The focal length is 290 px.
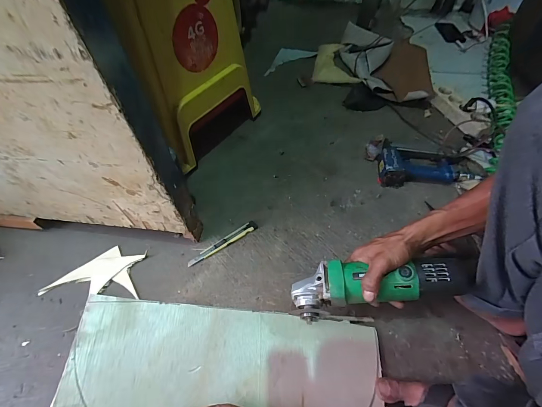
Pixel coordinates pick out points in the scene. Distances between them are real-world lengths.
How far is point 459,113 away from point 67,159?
0.94m

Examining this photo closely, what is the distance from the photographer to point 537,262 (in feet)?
1.04

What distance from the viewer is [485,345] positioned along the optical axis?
50.6cm

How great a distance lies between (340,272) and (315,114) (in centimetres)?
55.5

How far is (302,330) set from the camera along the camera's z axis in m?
0.45

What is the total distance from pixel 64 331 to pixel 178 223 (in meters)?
0.27

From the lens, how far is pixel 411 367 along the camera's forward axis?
47.9 cm

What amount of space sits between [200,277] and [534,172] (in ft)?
1.70

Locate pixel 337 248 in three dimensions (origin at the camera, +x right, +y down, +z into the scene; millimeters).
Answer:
(140, 94, 608)

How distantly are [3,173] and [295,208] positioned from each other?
528 mm

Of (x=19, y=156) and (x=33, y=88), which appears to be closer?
(x=33, y=88)

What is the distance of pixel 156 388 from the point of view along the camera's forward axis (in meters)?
0.34

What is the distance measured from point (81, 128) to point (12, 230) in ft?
1.45

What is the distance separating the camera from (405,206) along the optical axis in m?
0.68

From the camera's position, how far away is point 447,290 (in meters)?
0.42

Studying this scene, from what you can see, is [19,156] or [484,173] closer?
[19,156]

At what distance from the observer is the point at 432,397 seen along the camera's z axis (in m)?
0.41

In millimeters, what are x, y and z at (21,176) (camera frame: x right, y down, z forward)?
(-403, -43, 466)

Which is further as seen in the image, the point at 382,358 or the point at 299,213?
the point at 299,213

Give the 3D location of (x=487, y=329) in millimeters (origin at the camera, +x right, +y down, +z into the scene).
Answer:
(388, 226, 519)

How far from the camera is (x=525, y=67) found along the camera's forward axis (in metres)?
0.77

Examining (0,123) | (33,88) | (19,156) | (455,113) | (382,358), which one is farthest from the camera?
(455,113)

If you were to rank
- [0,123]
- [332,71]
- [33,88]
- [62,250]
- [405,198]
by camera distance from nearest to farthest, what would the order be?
[33,88] < [0,123] < [62,250] < [405,198] < [332,71]
